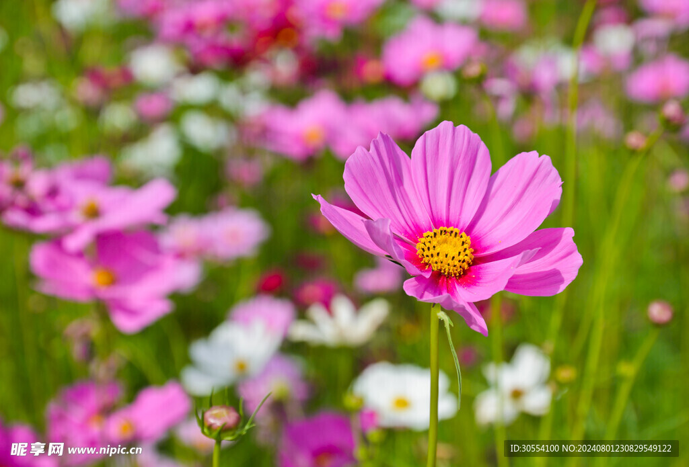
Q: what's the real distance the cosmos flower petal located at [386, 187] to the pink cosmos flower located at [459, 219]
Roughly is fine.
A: Best guess: 3 cm.
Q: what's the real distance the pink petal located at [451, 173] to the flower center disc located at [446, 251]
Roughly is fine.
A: Best guess: 2 cm.
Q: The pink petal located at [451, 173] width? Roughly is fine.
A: About 2 cm.
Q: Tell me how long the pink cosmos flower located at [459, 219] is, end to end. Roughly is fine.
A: Around 7 cm long.
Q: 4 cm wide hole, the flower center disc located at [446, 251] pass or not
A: Yes
